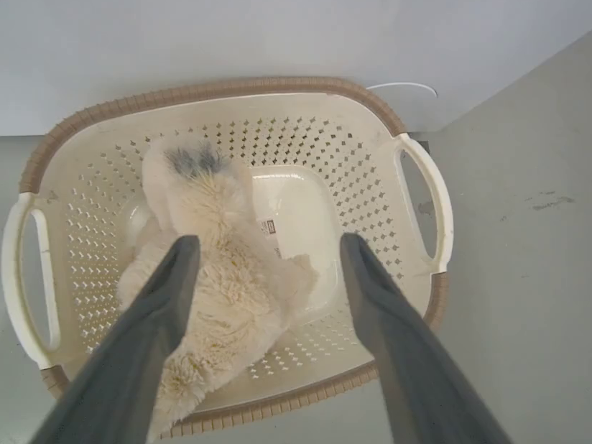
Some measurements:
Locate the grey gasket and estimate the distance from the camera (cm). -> not in view
